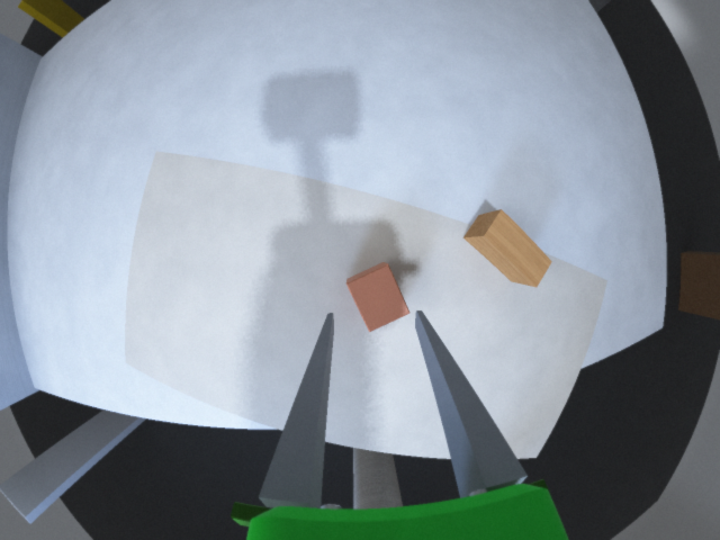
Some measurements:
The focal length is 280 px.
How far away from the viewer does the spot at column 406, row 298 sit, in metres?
0.31
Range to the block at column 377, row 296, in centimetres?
26
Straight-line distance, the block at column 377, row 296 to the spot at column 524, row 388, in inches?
10
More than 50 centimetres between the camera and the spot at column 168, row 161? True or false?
False.
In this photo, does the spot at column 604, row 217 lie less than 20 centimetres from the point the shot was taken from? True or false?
False.
